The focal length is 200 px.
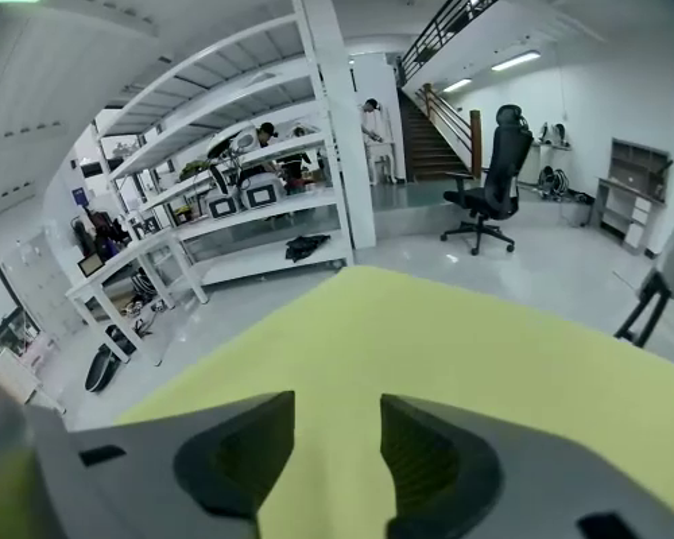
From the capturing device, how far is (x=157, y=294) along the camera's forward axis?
217.3 cm

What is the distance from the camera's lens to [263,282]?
5.905 ft

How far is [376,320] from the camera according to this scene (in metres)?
0.237

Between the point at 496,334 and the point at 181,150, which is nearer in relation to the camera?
the point at 496,334

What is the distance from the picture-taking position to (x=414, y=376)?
16.5cm

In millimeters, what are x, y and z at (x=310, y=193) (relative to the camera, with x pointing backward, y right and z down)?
(-1689, -218, -646)

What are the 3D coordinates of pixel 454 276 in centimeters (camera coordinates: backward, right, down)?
(-136.0, 85.2, 3.6)

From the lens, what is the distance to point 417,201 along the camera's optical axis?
2226 millimetres

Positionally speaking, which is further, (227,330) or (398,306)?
(227,330)

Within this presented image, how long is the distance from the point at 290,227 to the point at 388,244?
102.7 centimetres

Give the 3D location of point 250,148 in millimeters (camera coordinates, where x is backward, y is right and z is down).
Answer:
(-1249, -578, -833)

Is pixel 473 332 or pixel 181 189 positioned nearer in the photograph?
pixel 473 332

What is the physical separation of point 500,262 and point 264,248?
2.146m

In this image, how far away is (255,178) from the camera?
1472 mm

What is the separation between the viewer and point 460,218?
2004mm

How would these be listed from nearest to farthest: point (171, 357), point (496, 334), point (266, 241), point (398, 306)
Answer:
1. point (496, 334)
2. point (398, 306)
3. point (171, 357)
4. point (266, 241)

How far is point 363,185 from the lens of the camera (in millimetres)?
1747

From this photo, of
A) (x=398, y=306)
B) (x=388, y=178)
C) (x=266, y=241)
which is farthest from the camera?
(x=388, y=178)

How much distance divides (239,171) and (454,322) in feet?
4.976

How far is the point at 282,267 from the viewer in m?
1.661

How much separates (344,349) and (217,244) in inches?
97.46

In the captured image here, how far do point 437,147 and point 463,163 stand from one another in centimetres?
69.5

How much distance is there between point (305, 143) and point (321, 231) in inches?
39.15
